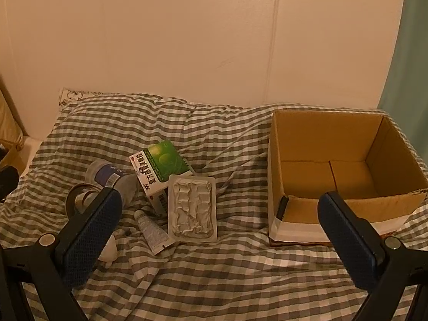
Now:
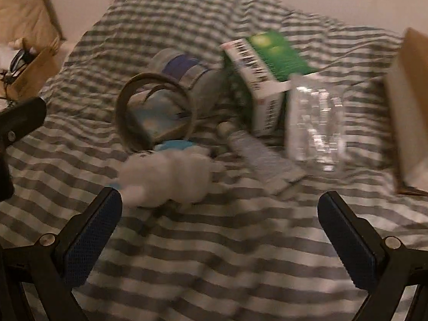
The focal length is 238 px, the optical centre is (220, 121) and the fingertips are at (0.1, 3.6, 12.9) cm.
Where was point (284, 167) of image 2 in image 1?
[163, 239]
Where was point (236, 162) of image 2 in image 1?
[138, 237]
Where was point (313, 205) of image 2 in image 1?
[180, 260]
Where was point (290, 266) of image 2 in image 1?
[160, 294]
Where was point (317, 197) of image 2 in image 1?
[186, 256]
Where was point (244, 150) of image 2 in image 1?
[144, 229]
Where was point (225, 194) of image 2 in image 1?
[126, 256]
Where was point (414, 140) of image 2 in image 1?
[270, 206]
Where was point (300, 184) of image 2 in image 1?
[176, 248]
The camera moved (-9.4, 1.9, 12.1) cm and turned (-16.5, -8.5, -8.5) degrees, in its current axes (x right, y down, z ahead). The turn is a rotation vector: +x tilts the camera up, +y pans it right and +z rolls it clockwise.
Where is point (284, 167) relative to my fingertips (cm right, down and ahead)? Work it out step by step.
Same point in image 1: (163, 239)
Lens distortion: too large to triangulate
Depth by eye: about 18.2 cm
Right of the camera: about 5.1 cm
Down from the camera: about 3.7 cm
Offset = (right, down, depth) - fingertips = (5.1, 3.7, 18.2) - (0.1, 3.6, 12.9) = (5.0, 0.1, 5.3) cm
Between the fingers? no
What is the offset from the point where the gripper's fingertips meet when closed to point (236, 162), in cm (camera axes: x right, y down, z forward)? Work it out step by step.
Same point in image 1: (138, 237)
Lens distortion: too large to triangulate
Depth by eye: about 20.8 cm
Right of the camera = (x - centre x) * depth / focal length = (236 - 220) * 20.8 / 238 = 1.4 cm
Down from the camera = (y - centre y) * depth / focal length = (162 - 121) * 20.8 / 238 = 3.6 cm
Offset = (right, down, depth) - fingertips = (1.4, 3.6, 20.8) - (0.1, 3.6, 12.9) = (1.3, 0.0, 7.9) cm
Between the fingers? no
